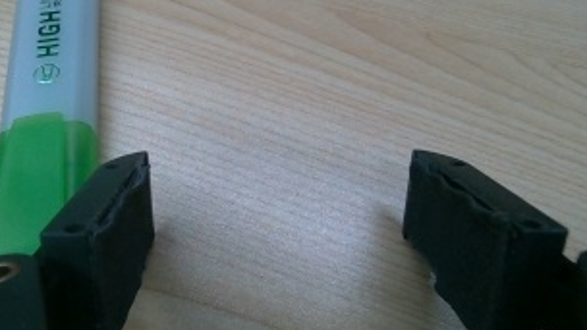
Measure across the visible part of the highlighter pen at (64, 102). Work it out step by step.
True size ≈ 2.4 cm
Endpoints: (7, 95), (97, 106)
Size in pixels = √((97 − 7)² + (106 − 95)²) = 91 px
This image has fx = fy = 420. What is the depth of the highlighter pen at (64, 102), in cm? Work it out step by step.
Depth = focal length × true size / size in pixels = 420 × 2.4 / 91 = 11.1 cm
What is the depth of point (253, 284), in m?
0.103
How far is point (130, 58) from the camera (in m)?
0.139
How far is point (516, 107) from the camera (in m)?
0.129
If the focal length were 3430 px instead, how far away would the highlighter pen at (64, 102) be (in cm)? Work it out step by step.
Depth = focal length × true size / size in pixels = 3430 × 2.4 / 91 = 90.5 cm
